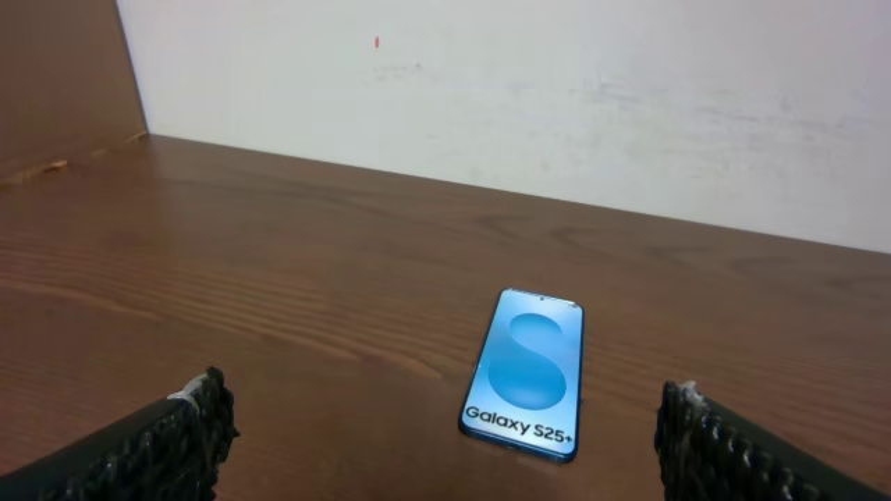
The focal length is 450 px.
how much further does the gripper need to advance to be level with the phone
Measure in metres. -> 0.164 m.
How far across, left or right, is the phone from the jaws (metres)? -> 0.051 m to the right.
